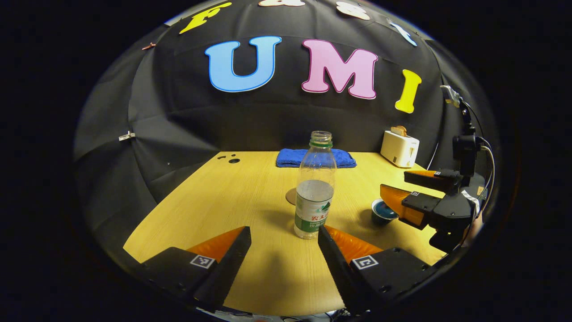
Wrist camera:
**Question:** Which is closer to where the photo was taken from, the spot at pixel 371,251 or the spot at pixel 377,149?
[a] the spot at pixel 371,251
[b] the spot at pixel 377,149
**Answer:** a

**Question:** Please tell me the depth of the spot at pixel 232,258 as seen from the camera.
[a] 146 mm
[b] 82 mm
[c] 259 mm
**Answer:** b

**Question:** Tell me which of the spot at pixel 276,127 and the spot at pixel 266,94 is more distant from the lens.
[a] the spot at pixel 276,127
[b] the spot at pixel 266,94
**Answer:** a

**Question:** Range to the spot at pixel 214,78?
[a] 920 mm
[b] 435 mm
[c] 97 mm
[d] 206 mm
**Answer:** b

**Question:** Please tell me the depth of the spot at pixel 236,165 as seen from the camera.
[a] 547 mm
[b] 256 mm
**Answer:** a

